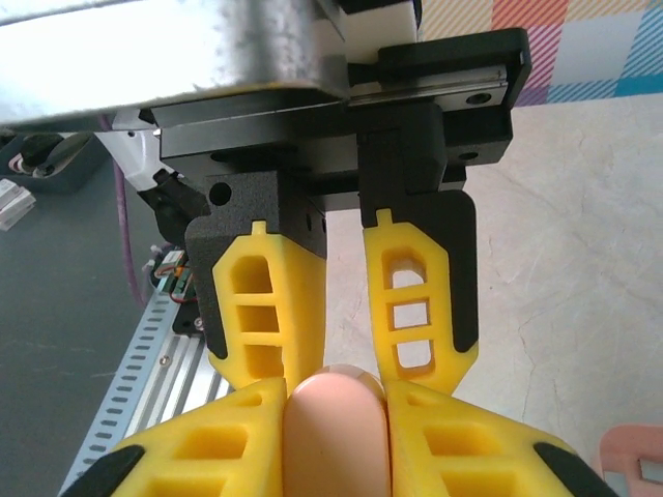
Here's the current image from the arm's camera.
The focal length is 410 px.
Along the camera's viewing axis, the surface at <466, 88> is 98 mm out.
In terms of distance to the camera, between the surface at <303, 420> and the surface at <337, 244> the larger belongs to the surface at <337, 244>.
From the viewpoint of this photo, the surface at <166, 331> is 431 mm away.
